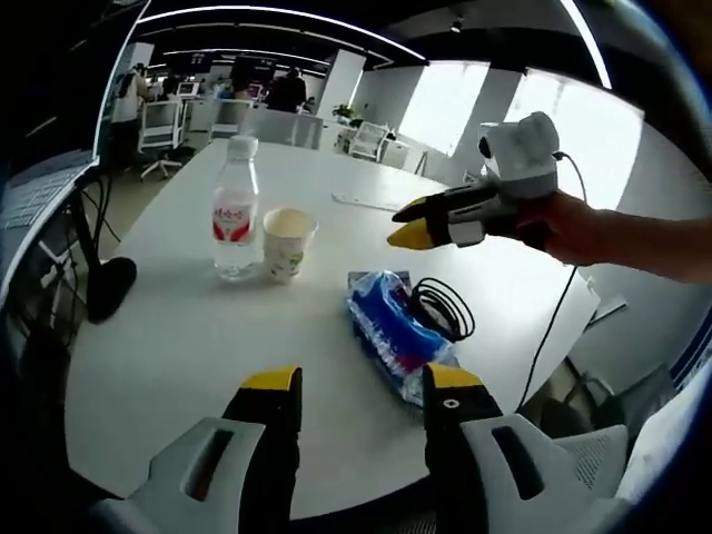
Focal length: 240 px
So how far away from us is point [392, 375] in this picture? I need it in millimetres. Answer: 227
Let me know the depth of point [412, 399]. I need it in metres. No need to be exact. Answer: 0.20
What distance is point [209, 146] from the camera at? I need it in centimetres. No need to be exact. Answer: 68
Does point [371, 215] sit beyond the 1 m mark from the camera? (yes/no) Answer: no
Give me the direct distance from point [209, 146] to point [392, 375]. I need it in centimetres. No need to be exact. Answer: 97
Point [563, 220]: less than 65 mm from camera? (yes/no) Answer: no
